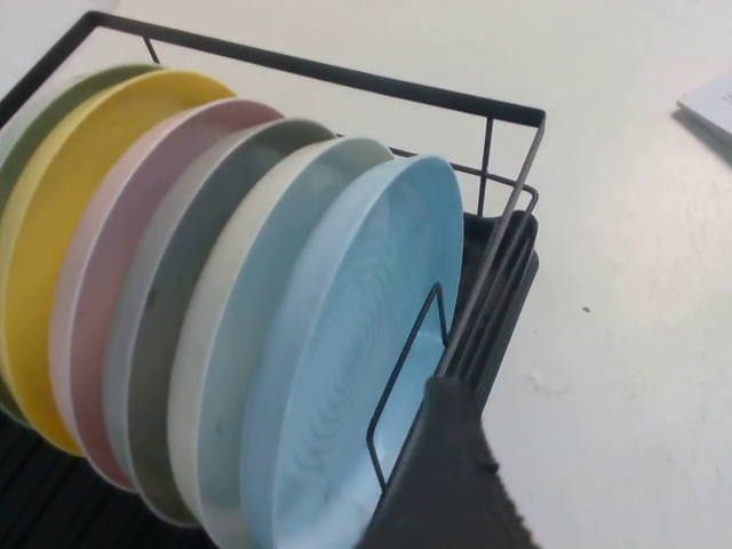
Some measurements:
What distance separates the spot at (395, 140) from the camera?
0.49 m
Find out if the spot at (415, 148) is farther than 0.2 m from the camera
yes
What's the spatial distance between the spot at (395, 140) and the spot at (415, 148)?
0.02 m
